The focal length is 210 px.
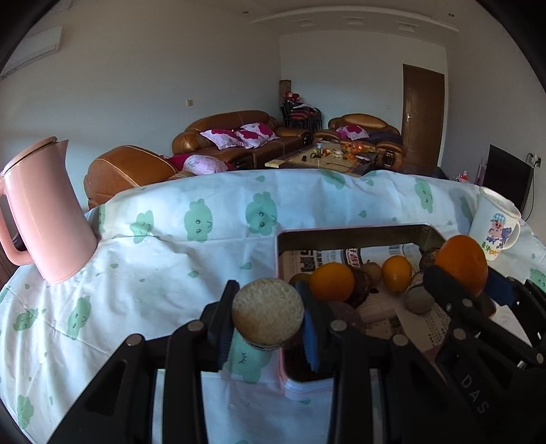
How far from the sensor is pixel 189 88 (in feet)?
7.07

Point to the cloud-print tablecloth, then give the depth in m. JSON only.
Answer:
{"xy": [170, 266], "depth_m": 0.236}

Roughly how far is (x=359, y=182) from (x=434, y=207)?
0.16 meters

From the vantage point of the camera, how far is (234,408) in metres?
0.11

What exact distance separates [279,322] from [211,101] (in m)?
3.24

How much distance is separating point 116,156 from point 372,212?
131.2 centimetres

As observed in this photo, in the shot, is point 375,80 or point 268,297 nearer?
point 268,297

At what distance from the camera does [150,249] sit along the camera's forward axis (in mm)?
254

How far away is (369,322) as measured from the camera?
16.1 cm

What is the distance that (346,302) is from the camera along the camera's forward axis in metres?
0.16

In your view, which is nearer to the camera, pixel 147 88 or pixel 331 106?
pixel 147 88

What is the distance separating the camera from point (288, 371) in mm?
97

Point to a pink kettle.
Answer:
(47, 212)

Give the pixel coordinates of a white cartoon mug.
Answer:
(494, 224)

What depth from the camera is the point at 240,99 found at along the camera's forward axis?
2.98 m

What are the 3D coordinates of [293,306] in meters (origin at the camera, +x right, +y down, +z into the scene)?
(0.012, 0.034, 0.093)

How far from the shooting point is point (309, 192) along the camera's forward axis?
28.6cm

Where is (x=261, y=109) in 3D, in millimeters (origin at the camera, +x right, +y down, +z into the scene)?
(-107, -2347, 3454)

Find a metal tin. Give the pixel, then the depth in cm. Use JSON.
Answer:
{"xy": [351, 237], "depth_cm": 21.8}

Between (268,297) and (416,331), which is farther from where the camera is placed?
(416,331)

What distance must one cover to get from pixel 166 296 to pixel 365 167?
176.5 centimetres
